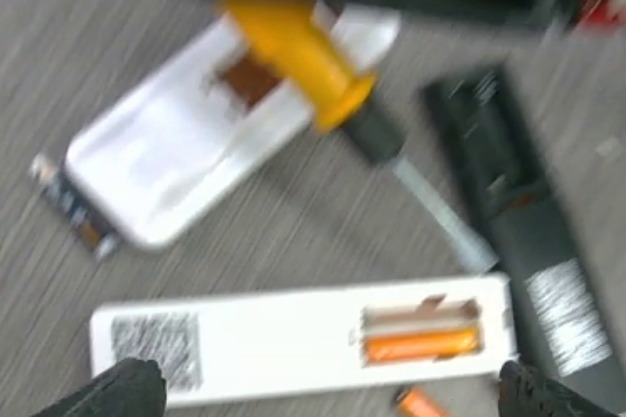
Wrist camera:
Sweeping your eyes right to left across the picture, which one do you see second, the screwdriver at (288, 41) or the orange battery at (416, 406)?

the screwdriver

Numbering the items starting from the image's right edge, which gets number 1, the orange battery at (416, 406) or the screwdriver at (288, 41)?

the orange battery

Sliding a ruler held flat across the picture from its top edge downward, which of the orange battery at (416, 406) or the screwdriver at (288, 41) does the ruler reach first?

the screwdriver

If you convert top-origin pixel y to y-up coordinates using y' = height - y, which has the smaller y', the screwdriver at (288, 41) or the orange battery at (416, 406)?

the orange battery

